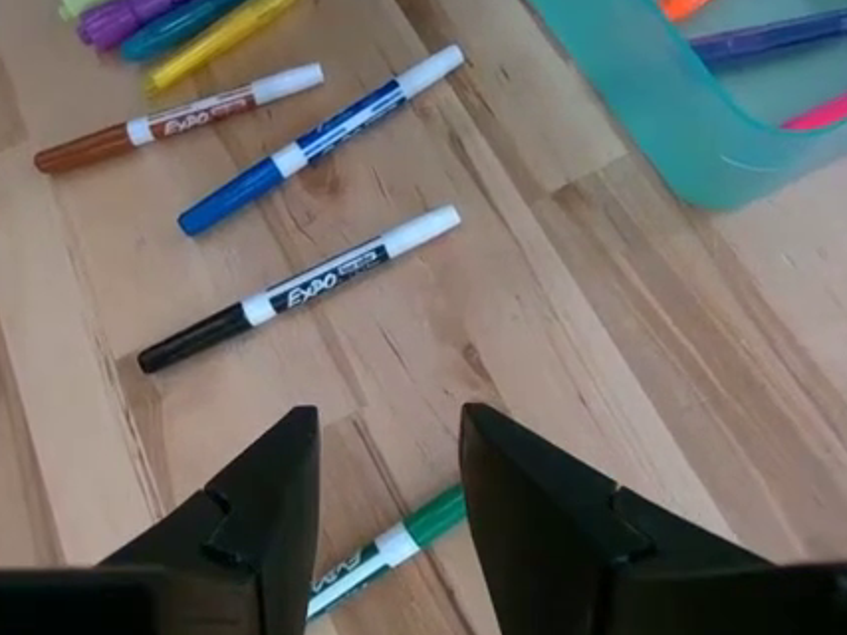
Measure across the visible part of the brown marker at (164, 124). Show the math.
Real size ≈ 13.6 cm
Endpoints: (37, 167), (323, 71)
Size in the image = √((323 - 37)² + (167 - 71)²) = 302 px
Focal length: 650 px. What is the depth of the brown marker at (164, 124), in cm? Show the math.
Depth = focal length · real size / size in the image = 650 · 13.6 / 302 = 29.3 cm
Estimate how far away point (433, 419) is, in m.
0.233
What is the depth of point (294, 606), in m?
0.080
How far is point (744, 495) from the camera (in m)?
0.206
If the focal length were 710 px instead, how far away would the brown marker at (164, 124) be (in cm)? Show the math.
Depth = focal length · real size / size in the image = 710 · 13.6 / 302 = 32.0 cm
